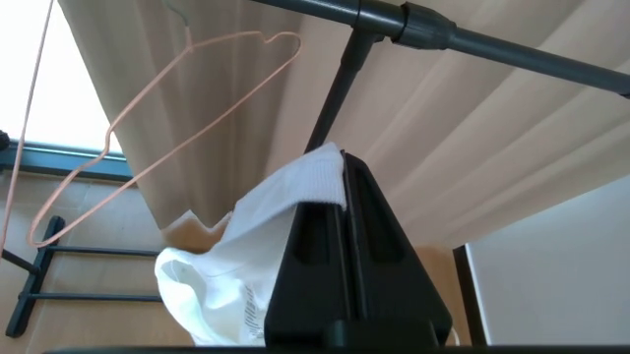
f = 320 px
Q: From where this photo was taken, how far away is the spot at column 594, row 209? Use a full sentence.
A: From the viewpoint of this photo, the spot at column 594, row 209 is 103.3 cm away.
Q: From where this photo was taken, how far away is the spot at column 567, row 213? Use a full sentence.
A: From the viewpoint of this photo, the spot at column 567, row 213 is 111.3 cm away.
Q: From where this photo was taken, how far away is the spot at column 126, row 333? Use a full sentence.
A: From the viewpoint of this photo, the spot at column 126, row 333 is 107.0 cm away.
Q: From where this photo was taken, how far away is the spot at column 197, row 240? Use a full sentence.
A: From the viewpoint of this photo, the spot at column 197, row 240 is 129.0 cm away.
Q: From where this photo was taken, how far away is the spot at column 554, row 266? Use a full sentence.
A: From the viewpoint of this photo, the spot at column 554, row 266 is 113.2 cm away.
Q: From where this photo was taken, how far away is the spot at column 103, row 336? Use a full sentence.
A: From the viewpoint of this photo, the spot at column 103, row 336 is 104.8 cm away.
